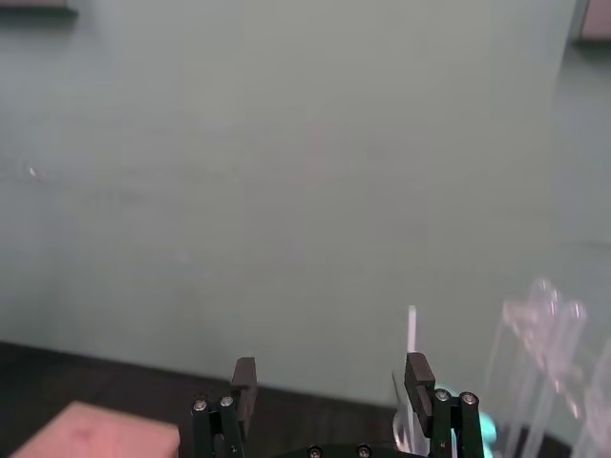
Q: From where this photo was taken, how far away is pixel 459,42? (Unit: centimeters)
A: 58.9 cm
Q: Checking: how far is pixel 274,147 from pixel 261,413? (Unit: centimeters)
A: 43.7 cm
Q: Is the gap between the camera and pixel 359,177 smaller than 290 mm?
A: nope
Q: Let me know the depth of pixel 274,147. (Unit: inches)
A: 26.6 in
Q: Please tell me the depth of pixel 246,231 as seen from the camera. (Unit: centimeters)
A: 73.0 cm
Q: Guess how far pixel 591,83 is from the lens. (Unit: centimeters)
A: 58.1 cm
